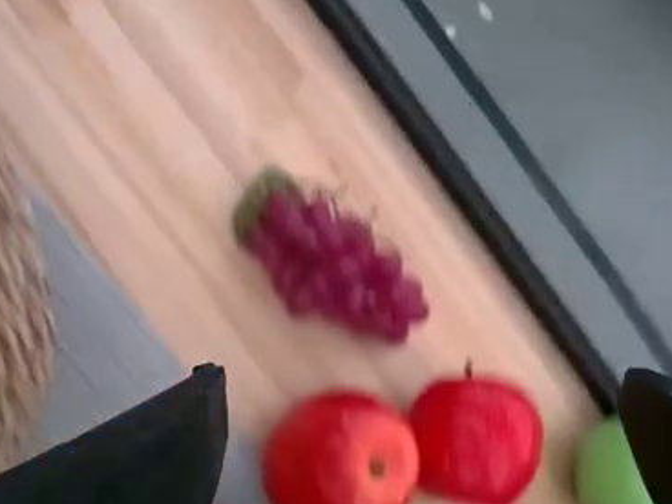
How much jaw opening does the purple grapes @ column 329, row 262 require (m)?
about 0.069 m

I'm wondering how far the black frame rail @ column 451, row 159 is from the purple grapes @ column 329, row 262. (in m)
about 0.161 m

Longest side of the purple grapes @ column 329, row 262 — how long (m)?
about 0.136 m

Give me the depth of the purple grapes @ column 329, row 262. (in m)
about 0.329 m

